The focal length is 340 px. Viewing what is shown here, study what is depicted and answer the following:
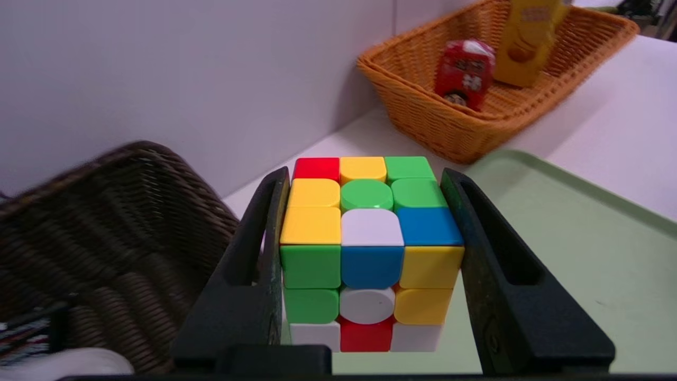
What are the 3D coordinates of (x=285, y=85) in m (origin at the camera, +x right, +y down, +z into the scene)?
(-0.051, -0.106, 0.351)

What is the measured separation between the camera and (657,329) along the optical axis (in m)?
0.242

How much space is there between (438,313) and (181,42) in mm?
267

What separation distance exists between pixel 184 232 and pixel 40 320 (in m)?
0.121

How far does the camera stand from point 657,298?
0.256m

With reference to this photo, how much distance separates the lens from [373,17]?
385mm

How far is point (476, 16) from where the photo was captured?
1.553 ft

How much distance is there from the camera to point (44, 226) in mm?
252

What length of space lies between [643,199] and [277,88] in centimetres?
37.0

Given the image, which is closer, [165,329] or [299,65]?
[165,329]

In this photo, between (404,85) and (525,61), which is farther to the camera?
(525,61)

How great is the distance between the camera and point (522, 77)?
1.412 feet

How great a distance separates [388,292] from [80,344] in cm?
27.9

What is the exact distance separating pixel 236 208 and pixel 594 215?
13.62 inches

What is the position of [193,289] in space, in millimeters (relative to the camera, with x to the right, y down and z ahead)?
(-120, 85, 287)

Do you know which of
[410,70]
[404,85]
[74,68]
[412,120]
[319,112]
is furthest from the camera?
[410,70]

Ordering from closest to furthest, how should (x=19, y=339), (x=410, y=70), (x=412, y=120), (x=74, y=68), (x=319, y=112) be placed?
1. (x=74, y=68)
2. (x=19, y=339)
3. (x=412, y=120)
4. (x=319, y=112)
5. (x=410, y=70)

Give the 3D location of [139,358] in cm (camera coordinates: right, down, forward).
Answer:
(-14.6, 12.7, 25.2)

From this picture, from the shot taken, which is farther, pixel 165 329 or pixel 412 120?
pixel 412 120

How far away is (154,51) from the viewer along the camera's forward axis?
0.836ft

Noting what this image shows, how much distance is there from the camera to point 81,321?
0.274 meters

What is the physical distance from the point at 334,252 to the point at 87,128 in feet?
0.818

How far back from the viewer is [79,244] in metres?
0.273
